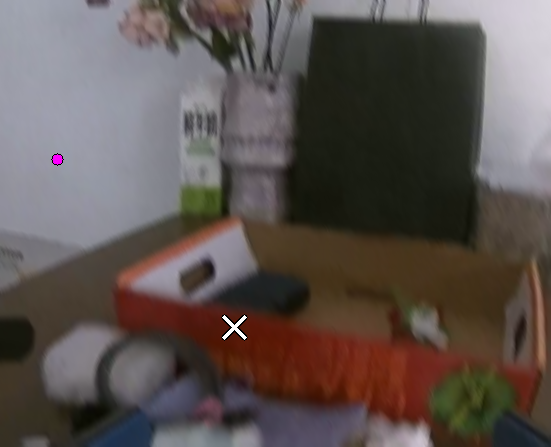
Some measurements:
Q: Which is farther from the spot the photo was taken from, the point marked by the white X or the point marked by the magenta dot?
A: the point marked by the magenta dot
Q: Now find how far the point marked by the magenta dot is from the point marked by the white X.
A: 97.2 centimeters
